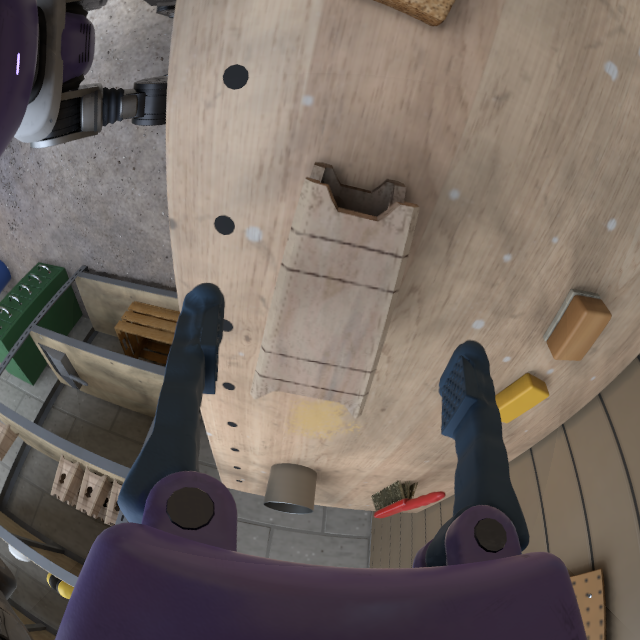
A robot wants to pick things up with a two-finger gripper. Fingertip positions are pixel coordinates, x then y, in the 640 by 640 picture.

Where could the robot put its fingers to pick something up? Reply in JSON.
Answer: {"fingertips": [[541, 343], [602, 292]]}

